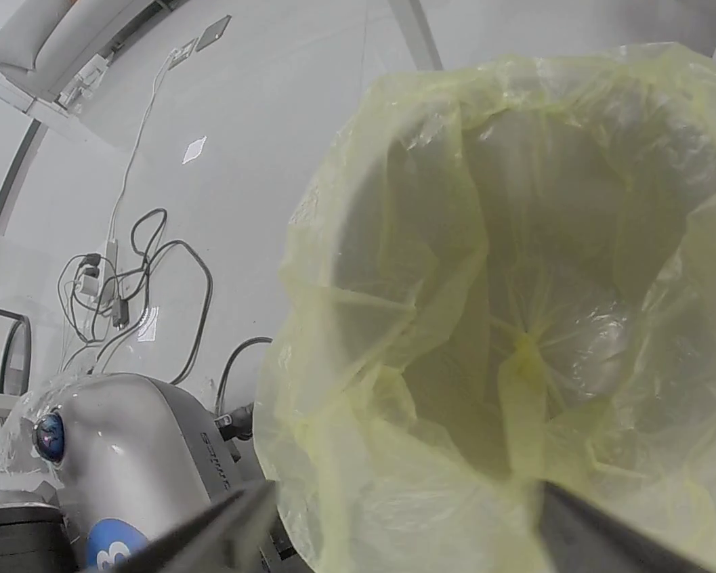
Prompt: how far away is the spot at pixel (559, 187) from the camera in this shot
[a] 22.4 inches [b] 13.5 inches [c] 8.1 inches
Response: c

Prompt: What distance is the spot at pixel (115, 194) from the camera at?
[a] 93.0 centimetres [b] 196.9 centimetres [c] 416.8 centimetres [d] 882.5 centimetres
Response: a

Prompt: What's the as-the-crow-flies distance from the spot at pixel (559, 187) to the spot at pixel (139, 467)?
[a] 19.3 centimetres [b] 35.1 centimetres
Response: b

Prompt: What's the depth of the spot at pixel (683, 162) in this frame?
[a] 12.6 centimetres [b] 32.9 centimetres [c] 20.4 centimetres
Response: a

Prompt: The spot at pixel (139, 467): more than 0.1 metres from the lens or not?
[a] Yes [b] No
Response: a

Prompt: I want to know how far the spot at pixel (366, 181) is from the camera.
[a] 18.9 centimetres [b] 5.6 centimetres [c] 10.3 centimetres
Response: a

